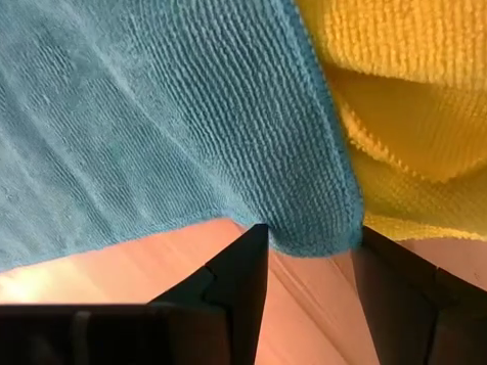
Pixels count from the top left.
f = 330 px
**tcp to the teal towel at (116, 125) along the approach axis, how far**
4.8 centimetres.

**to reach the yellow towel at (469, 77) the gripper should move how much each direction in its frame**
Right 3.3 centimetres; up 5.3 centimetres; back 1.5 centimetres.

**Can you confirm the jaws are lined up with the teal towel at (116, 125) to within 4 centimetres?**
No.

